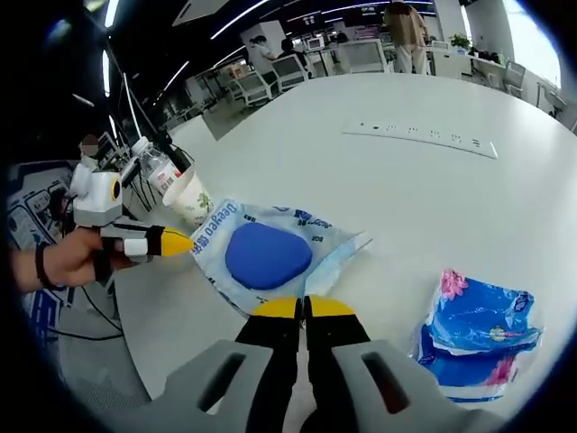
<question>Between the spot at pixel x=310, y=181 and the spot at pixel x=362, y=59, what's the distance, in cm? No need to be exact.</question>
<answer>approx 211 cm</answer>
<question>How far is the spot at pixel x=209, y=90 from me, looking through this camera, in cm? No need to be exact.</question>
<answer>Looks like 445 cm.</answer>
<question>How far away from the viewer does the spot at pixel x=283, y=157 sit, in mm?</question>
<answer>I'd estimate 346 mm.</answer>
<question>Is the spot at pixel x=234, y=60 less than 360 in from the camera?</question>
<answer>yes</answer>
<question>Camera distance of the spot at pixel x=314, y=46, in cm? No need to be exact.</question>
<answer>Approximately 241 cm.</answer>
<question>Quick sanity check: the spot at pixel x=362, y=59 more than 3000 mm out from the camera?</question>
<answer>no</answer>
